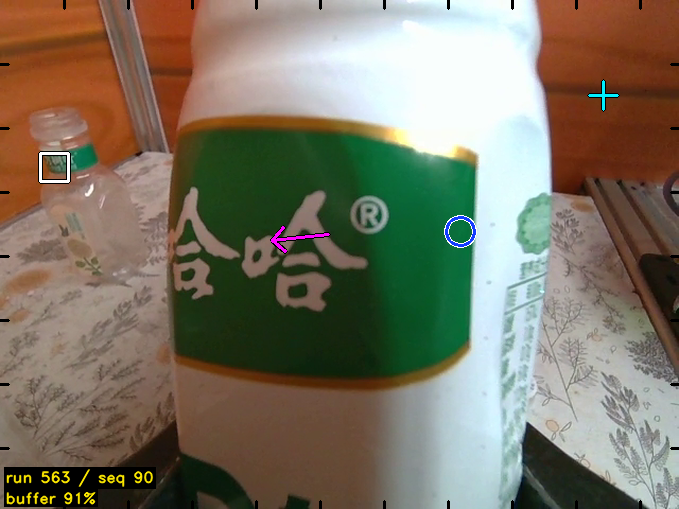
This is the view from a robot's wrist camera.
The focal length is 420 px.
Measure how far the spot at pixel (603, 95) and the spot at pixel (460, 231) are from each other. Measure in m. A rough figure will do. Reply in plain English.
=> roughly 0.62 meters
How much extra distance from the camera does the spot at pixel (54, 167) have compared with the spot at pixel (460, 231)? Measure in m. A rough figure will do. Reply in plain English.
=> I'd say 0.29 meters.
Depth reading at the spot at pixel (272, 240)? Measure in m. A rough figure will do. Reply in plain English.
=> 0.06 meters.
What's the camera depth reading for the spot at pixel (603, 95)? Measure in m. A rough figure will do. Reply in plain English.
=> The camera is 0.54 meters from the spot at pixel (603, 95).
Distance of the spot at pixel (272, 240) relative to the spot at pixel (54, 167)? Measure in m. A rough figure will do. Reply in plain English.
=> Looks like 0.38 meters.
